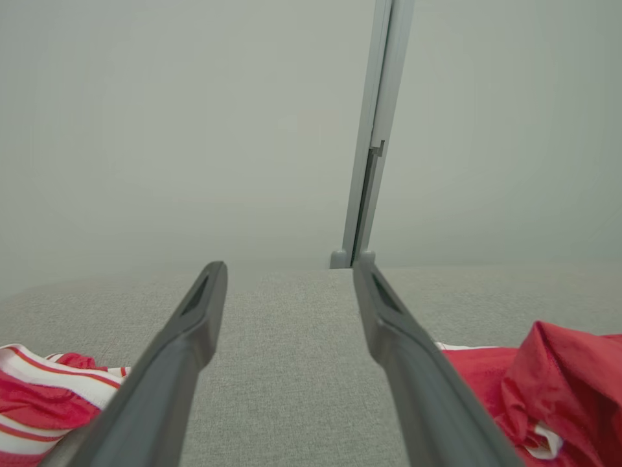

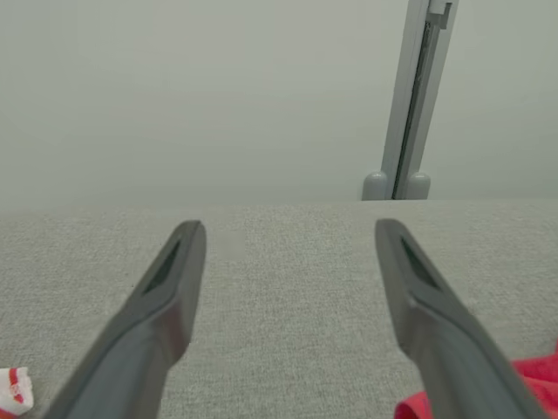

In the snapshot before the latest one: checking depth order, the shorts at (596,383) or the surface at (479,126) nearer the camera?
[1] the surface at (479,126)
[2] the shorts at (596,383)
2

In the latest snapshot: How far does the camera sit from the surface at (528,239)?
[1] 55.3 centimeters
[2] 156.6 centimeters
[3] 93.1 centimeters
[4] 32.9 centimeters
4

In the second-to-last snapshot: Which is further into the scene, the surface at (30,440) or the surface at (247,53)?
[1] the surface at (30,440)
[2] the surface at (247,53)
2

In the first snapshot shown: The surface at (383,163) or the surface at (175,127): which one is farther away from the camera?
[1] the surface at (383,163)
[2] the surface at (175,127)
1

